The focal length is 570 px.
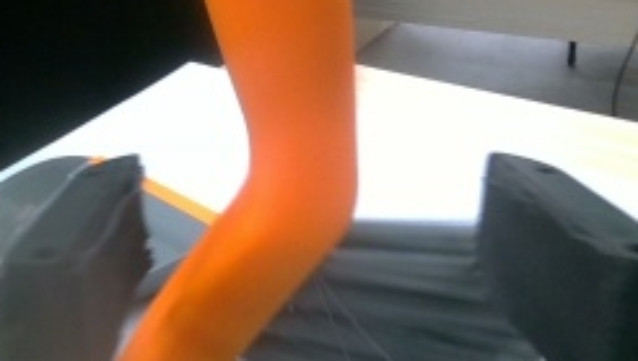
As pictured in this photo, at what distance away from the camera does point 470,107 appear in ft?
1.560

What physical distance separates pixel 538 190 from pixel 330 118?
33 mm

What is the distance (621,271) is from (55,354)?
7.0 centimetres

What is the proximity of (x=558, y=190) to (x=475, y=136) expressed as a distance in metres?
0.349

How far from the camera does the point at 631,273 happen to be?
70mm

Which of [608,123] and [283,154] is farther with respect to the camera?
[608,123]

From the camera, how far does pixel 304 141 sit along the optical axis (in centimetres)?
8.4

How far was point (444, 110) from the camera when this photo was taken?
0.475 m

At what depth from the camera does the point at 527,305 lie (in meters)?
0.089

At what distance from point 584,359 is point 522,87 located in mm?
1792

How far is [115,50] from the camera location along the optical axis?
89.9cm

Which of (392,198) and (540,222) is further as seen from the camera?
(392,198)

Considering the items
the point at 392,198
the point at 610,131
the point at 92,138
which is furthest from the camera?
the point at 92,138

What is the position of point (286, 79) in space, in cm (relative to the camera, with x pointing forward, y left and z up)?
(8.0, 0.5, 1.4)

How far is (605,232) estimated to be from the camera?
7.6 centimetres

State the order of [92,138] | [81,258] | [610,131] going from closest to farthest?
[81,258] → [610,131] → [92,138]

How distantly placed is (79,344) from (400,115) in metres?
0.399

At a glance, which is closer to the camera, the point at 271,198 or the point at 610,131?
the point at 271,198

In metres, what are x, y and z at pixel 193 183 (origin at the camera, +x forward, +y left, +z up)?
(0.413, 0.094, -0.002)

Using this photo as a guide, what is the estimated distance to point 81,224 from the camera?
0.076 meters

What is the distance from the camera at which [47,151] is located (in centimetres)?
48.0

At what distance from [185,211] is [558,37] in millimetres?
1259

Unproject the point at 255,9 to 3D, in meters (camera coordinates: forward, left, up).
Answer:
(0.076, 0.009, 0.023)
